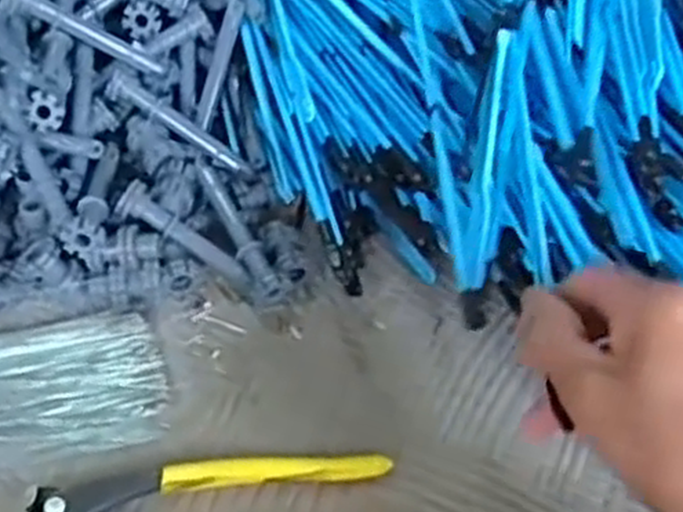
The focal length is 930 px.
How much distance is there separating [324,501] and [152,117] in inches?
9.40

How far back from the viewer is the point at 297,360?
46.7cm

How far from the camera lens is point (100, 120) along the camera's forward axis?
0.523m

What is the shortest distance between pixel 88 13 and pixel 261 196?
146 millimetres

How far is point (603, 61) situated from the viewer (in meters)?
0.487

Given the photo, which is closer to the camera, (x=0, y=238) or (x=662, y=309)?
(x=662, y=309)

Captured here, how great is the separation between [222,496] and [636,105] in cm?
27.6

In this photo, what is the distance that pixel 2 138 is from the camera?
481 mm

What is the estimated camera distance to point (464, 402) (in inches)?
18.53

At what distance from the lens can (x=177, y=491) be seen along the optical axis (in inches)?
16.57

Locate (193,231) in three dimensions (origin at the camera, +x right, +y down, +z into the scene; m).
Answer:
(-0.082, -0.014, 0.507)

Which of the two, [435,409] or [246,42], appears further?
[246,42]

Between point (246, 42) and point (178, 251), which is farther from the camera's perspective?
point (246, 42)

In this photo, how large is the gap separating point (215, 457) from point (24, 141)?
0.199m

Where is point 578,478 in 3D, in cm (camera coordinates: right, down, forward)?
(11.3, 10.6, 44.7)

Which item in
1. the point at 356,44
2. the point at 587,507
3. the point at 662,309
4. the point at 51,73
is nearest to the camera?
the point at 662,309

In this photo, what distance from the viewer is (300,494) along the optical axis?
432 mm

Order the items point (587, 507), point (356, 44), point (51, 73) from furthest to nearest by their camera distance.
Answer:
point (356, 44)
point (51, 73)
point (587, 507)

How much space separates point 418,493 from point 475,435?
4.5 centimetres

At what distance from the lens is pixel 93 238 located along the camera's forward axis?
1.544 feet

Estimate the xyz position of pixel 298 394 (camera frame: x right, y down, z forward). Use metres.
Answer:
(-0.021, 0.068, 0.454)

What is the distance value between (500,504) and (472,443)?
33 millimetres

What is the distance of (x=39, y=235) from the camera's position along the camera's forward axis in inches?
19.05
